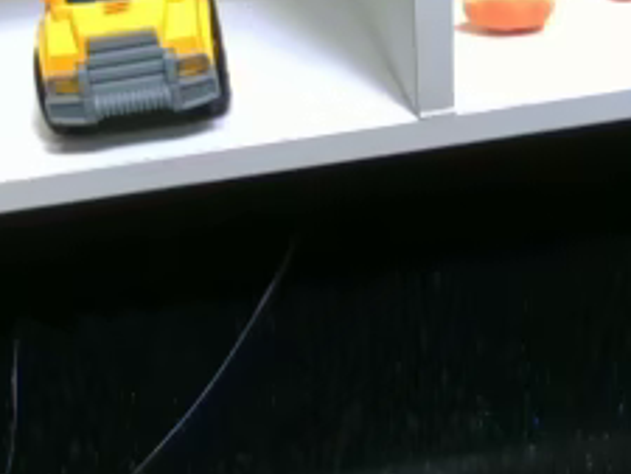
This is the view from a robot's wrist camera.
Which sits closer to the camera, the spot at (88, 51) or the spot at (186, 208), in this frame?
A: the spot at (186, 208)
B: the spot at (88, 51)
B
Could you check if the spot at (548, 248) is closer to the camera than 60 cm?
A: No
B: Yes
B
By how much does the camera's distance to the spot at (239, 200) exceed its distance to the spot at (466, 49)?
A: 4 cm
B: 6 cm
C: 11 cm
C
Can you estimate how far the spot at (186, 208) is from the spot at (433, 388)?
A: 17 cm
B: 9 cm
A
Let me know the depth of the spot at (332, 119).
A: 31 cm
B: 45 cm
A
